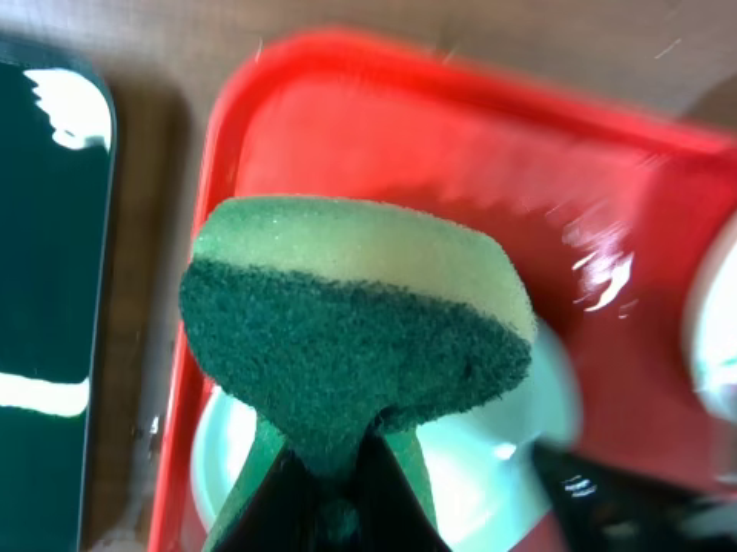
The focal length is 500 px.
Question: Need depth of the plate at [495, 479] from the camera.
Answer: 275 millimeters

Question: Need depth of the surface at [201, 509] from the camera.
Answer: 249 millimeters

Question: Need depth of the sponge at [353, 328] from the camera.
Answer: 68 millimeters

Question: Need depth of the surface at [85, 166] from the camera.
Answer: 193 millimeters

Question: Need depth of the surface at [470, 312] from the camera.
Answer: 70 millimeters

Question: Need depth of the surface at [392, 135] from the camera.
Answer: 213 millimeters

